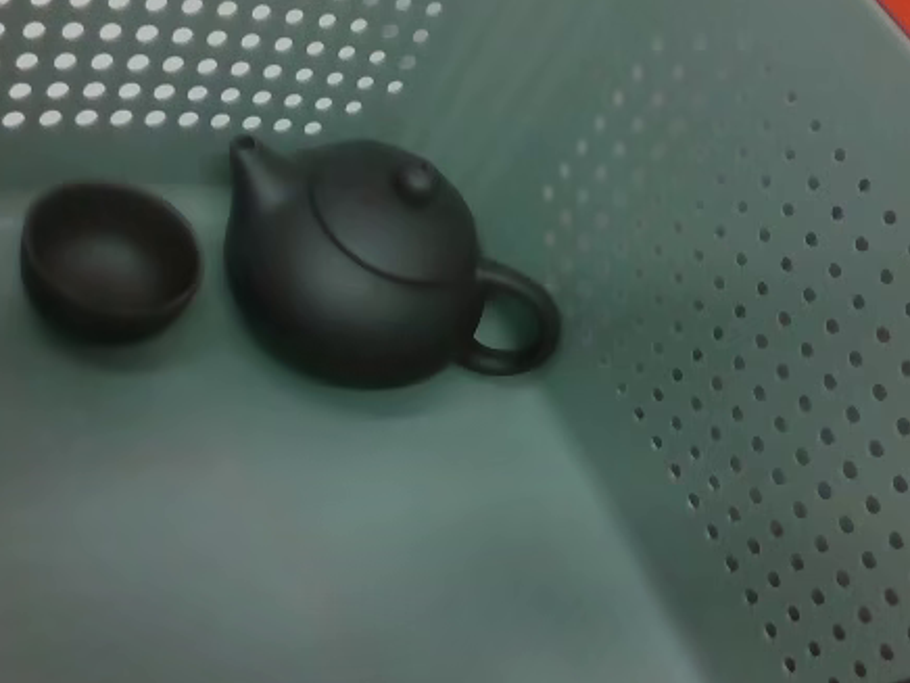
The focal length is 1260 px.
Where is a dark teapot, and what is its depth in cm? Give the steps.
Location: (366, 272)
Edge pixels: (227, 257), (512, 270)
Apparent span = sqrt((512 - 227)**2 + (270 - 257)**2) = 285 px
True span ~ 8.6 cm
Depth = focal length * true span / apparent span = 1260 * 8.6 / 285 = 38.0 cm
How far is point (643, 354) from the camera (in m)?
0.379
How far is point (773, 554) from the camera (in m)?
0.347
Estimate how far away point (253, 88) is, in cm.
36.6
